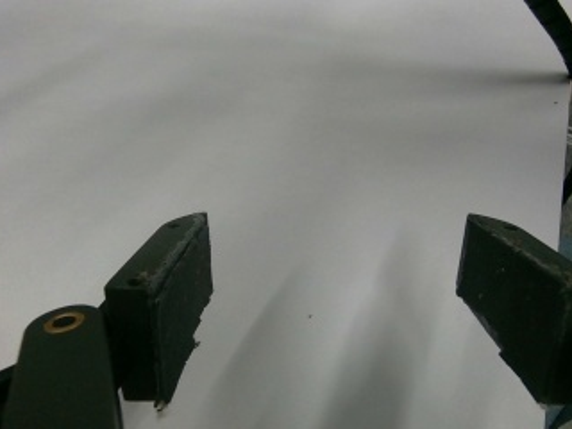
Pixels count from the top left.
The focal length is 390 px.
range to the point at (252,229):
15.3 centimetres.
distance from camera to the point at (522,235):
8.4 centimetres.
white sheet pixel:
(281,117)
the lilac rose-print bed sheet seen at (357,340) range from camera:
Lilac rose-print bed sheet not visible.
